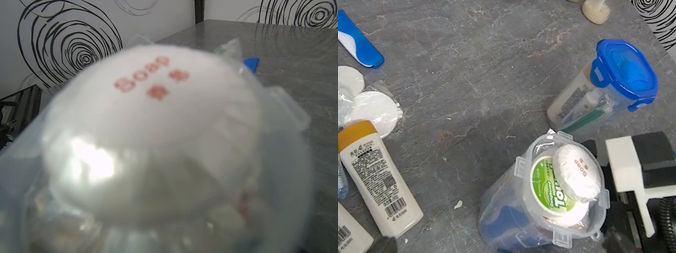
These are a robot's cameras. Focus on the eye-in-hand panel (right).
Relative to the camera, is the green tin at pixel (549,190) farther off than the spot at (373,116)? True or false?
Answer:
False.
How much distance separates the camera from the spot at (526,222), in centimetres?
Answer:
23.8 centimetres.
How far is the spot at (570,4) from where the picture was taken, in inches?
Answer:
24.5 inches.
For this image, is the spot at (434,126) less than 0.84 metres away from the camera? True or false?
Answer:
True.
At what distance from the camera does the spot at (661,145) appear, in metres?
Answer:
0.222 metres.
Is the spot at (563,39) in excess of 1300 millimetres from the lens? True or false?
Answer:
False.
